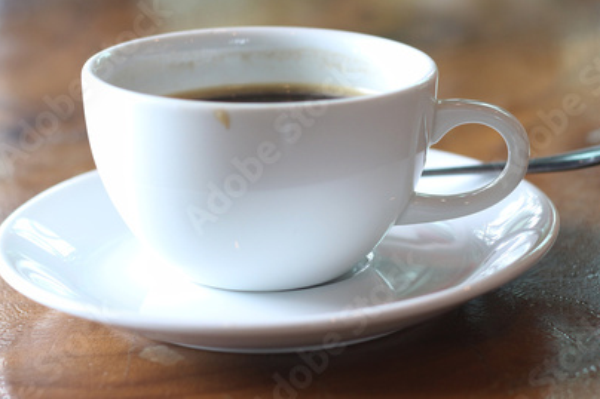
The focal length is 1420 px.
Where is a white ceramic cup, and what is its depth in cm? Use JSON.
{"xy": [274, 152], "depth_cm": 34.5}
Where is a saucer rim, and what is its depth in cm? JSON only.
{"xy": [281, 328], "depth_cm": 31.8}
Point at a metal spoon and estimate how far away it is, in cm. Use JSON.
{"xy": [542, 162], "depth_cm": 43.4}
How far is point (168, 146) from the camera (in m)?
0.350
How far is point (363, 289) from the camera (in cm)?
37.1
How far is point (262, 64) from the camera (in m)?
0.424
